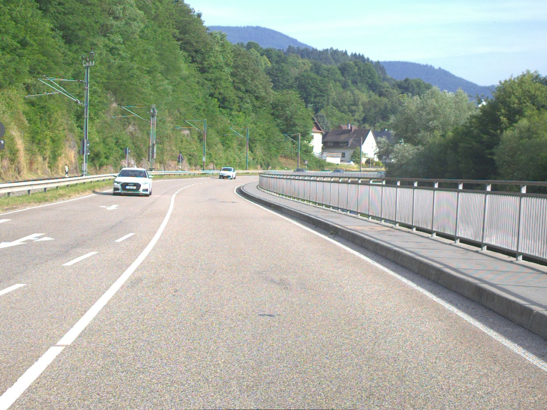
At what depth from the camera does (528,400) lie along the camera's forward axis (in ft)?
24.7

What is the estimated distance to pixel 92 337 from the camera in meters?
9.90

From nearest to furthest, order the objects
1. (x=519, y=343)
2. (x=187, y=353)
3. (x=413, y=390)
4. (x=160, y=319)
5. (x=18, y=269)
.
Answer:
(x=413, y=390) → (x=187, y=353) → (x=519, y=343) → (x=160, y=319) → (x=18, y=269)

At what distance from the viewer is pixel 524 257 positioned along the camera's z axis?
55.4 ft

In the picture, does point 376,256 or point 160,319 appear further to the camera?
point 376,256

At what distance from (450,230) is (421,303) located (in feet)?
37.1

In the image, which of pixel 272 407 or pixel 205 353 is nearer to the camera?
pixel 272 407

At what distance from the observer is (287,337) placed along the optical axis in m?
10.0

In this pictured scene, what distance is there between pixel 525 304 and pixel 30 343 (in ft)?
16.5

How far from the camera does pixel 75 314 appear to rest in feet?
36.9

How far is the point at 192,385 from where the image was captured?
782 centimetres

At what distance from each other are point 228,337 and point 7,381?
8.71ft

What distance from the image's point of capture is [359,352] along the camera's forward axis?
932cm

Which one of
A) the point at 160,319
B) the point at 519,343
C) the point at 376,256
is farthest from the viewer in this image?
the point at 376,256

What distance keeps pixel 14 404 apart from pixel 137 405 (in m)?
0.75

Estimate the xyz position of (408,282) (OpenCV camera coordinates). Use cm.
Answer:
(171, 98, 1488)

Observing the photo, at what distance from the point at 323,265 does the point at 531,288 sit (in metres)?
5.15

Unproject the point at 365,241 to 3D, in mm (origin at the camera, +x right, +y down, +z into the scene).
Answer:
(1771, 693, 22565)

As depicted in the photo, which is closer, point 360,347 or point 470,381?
point 470,381

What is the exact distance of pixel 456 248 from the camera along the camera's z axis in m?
18.4

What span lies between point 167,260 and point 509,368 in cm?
951

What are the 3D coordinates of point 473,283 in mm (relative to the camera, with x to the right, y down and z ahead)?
(2424, 947, 14222)

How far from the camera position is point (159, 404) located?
7193mm
